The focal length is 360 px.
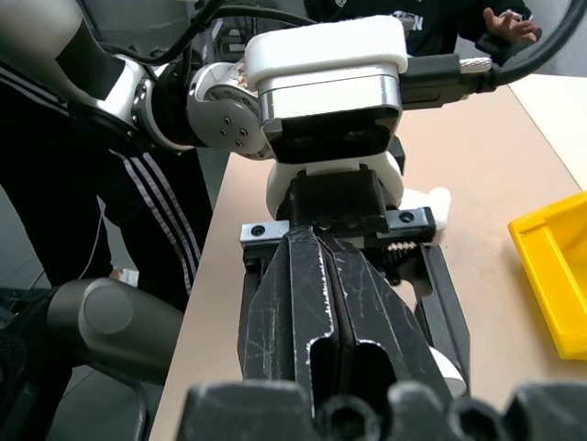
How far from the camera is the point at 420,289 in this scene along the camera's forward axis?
0.132 metres

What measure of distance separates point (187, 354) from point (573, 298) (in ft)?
0.864

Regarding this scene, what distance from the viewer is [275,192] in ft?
0.504

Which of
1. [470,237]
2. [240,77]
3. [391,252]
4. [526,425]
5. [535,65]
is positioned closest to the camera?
[526,425]

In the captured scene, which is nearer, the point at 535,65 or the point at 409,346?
the point at 409,346

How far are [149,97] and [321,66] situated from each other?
0.673ft

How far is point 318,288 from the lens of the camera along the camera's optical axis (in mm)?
67

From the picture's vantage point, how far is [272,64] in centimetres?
9.4

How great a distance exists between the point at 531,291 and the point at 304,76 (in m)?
0.286

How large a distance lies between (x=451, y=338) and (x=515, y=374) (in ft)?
0.602

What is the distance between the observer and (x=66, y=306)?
1.232 feet

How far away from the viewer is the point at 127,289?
399 millimetres

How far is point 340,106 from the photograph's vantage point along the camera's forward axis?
0.312ft

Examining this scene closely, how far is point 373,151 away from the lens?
0.398ft

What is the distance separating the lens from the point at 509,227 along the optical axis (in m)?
0.302

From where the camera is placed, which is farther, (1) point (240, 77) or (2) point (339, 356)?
(1) point (240, 77)

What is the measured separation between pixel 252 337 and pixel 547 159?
475 mm

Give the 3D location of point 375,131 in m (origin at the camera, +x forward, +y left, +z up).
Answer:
(0.107, -0.026, 0.026)

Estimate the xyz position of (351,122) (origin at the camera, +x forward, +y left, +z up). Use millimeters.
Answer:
(101, -18, 27)

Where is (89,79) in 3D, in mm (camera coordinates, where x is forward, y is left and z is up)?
(256, 142, 100)

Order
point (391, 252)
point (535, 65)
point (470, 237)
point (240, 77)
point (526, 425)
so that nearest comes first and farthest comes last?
point (526, 425) < point (535, 65) < point (391, 252) < point (240, 77) < point (470, 237)

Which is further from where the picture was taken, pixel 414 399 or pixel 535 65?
pixel 535 65

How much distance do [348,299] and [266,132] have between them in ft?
0.183
